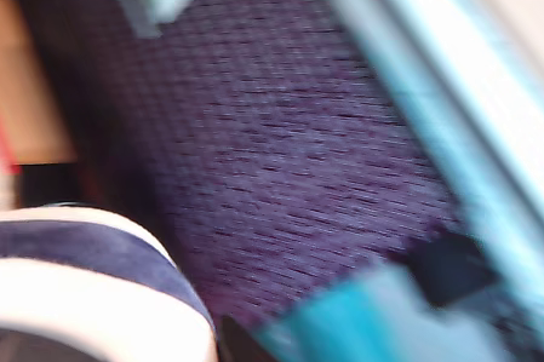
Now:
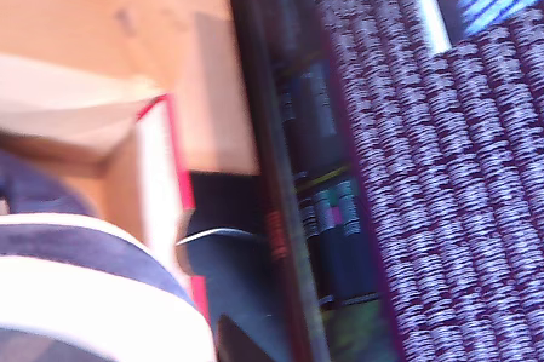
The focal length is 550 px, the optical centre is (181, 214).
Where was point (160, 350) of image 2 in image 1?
moved
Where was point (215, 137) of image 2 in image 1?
[45, 137]
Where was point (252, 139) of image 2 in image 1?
[61, 123]
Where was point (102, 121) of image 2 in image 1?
out of view
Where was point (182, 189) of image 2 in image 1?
[9, 163]
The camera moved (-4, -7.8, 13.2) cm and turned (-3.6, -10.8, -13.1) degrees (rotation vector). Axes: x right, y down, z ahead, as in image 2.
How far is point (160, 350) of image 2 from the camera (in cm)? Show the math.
Same point in image 1: it moved, so can't triangulate
Depth by eye ≈ 9.5 cm
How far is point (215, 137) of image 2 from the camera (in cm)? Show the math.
Same point in image 1: (45, 137)
Lens distortion: small
Corrected for the turn = (45, 137) rotated by (3.6, 10.8, 13.1) degrees = (174, 87)
Shift in y = 87 − 137 = -50 px
Pixels from centre = 87 − 214 = -127 px
Depth = (focal length × move down − pixels from centre × move ahead) ÷ shift = (550 × (-7.8) − (-127) × 13.2) ÷ (-50) = (-4290 − (-1676.4)) ÷ (-50) = -2613.6 ÷ (-50) = 52.3 cm
